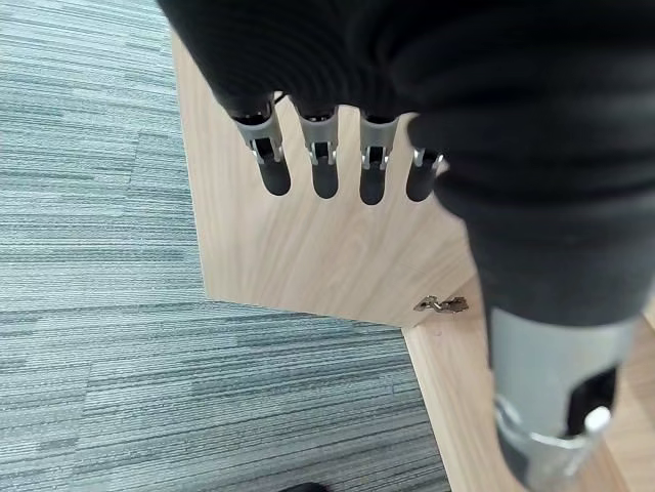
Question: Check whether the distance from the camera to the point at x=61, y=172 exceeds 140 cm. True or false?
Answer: false

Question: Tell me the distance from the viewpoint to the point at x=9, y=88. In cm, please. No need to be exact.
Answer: 68 cm

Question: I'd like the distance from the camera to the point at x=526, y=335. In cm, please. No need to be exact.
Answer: 6 cm

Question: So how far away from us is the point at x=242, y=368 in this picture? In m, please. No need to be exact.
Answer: 0.53 m

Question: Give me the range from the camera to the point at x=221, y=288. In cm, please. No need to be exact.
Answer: 49 cm

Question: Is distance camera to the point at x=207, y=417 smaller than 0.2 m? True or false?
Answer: false

